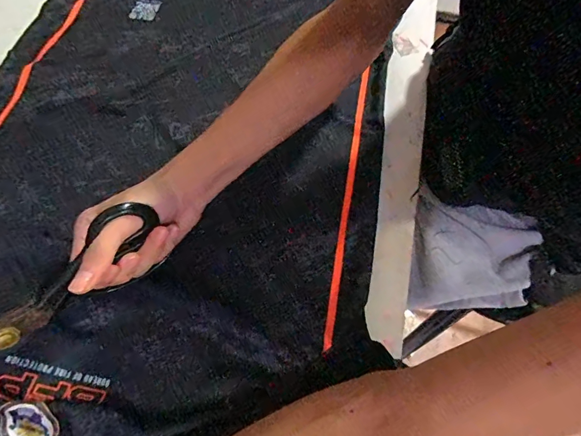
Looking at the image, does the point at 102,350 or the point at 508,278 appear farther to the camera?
the point at 508,278

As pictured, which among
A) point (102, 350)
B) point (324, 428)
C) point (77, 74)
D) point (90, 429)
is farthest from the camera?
point (77, 74)

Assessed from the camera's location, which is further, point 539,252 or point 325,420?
point 539,252

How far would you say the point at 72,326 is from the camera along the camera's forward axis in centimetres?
34.4

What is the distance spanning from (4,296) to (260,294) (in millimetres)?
233

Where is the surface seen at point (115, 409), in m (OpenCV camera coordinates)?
(-0.141, 0.155, 0.316)

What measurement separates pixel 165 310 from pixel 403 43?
1.461ft

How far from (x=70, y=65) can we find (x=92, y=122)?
11.0cm

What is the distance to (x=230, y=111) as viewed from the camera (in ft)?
1.20

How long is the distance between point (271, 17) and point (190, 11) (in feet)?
0.38

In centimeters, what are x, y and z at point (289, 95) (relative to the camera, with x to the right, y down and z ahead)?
(-0.1, -11.8, 37.7)

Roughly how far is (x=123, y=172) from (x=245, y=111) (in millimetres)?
172

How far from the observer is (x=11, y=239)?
38.8 centimetres

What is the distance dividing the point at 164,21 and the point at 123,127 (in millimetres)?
195

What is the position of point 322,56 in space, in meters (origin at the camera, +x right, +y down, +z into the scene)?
(0.031, -0.155, 0.375)

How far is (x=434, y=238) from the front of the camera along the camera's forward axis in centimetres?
46.7

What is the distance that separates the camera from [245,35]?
21.20 inches

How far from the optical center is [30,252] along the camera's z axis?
1.258ft

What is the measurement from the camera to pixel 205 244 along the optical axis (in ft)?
1.29

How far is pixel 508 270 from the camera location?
1.509 feet

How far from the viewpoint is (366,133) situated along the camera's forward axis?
0.45m

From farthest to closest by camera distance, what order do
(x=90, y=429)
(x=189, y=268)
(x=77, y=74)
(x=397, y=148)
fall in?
(x=77, y=74), (x=397, y=148), (x=189, y=268), (x=90, y=429)
